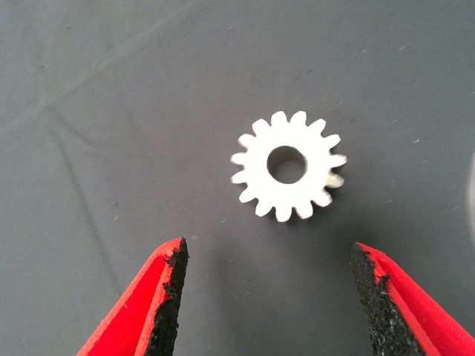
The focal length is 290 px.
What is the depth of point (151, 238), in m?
0.14
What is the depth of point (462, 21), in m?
0.13
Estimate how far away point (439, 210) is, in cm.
11.7
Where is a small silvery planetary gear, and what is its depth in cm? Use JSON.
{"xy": [299, 136], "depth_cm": 11.7}
